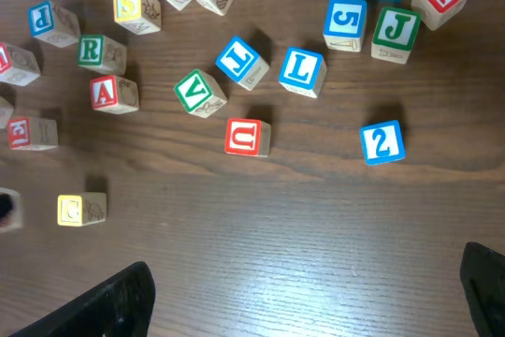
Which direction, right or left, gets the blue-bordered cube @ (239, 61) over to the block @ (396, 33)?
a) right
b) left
a
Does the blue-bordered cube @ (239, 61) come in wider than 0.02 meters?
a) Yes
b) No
a
